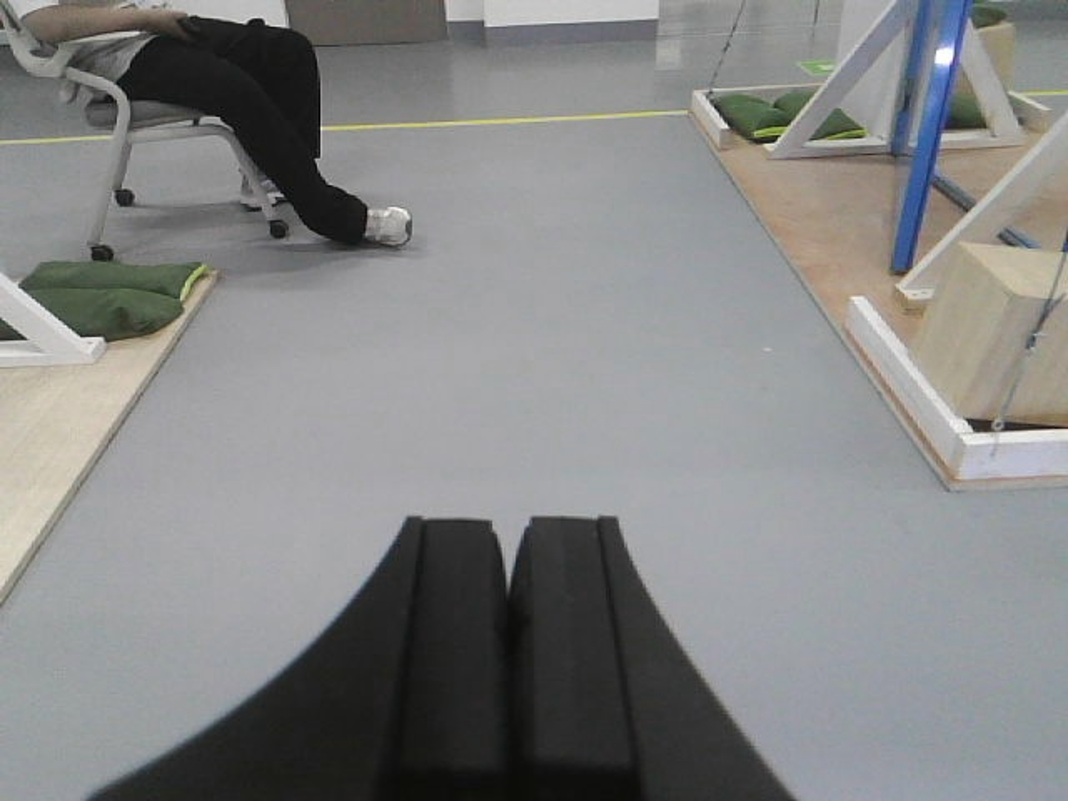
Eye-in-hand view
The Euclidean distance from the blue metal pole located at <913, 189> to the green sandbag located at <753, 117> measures 113.9 cm.
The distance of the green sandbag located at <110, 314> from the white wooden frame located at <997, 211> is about 199.8 cm.
